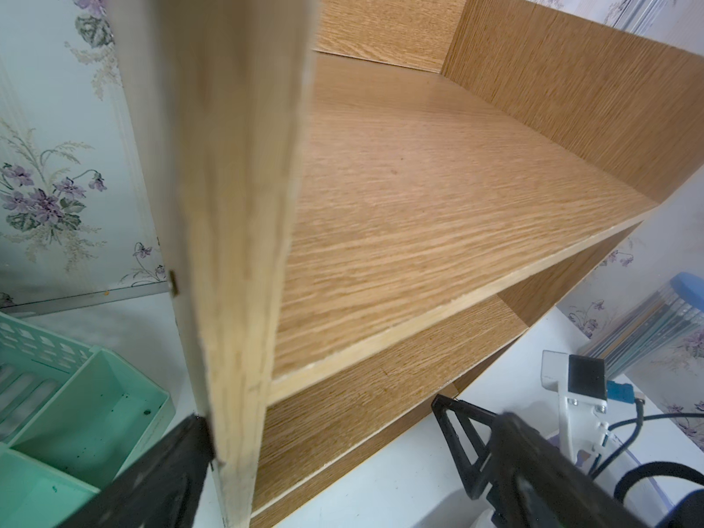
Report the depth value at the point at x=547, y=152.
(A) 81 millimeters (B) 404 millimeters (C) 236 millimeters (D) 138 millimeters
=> (C) 236 millimeters
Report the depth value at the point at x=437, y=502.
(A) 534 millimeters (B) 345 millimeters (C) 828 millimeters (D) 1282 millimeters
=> (B) 345 millimeters
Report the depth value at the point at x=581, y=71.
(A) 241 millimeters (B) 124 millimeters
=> (A) 241 millimeters
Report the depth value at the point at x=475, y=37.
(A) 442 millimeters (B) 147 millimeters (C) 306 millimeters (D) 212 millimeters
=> (C) 306 millimeters
